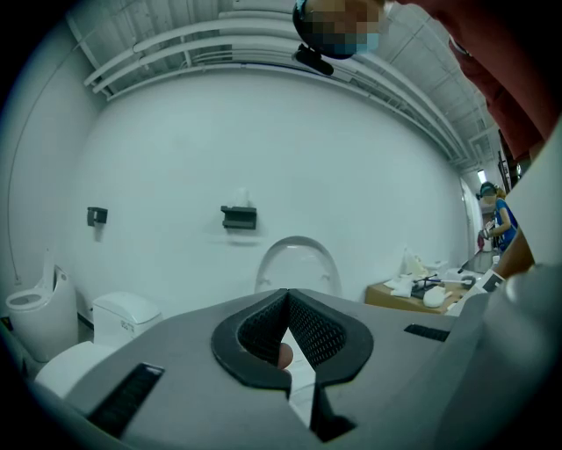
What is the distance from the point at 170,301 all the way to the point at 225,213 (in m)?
0.585

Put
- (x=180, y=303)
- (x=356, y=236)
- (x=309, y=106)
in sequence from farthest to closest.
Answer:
(x=309, y=106), (x=356, y=236), (x=180, y=303)

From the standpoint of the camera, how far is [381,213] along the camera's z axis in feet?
2.779

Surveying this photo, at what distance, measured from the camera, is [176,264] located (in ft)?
1.848

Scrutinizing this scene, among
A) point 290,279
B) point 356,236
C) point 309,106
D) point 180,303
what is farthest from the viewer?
point 309,106

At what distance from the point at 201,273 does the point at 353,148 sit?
1297 mm

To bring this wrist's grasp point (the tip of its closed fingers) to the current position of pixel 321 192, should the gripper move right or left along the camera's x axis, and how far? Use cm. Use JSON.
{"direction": "right", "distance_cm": 21.3}

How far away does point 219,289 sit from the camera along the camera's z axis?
59.2 centimetres

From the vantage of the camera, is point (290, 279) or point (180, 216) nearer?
point (290, 279)

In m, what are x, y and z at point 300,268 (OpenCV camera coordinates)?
(0.063, 0.176, 0.503)

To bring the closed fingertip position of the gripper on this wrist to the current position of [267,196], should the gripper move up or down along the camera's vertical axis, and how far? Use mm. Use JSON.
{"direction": "up", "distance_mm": 200}

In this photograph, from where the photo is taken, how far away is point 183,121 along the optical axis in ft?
2.153

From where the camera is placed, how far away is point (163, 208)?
1.907 ft

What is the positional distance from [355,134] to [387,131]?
0.598 meters

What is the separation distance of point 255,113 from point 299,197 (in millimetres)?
687

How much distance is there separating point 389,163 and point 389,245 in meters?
0.743

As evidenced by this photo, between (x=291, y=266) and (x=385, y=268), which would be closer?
(x=291, y=266)

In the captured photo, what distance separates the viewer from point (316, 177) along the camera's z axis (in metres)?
0.775

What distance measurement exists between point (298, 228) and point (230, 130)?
0.748 metres

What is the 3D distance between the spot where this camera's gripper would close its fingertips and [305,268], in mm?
424

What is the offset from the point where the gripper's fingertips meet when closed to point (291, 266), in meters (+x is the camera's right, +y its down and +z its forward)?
(0.020, 0.113, 0.387)

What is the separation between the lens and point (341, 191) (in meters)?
0.796

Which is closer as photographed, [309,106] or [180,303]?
[180,303]

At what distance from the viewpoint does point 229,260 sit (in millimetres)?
623

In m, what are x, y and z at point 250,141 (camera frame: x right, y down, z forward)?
(-0.210, -0.509, 0.727)

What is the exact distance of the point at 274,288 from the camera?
0.451 metres

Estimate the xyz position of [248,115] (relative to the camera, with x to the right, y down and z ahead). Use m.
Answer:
(-0.253, -0.747, 0.749)
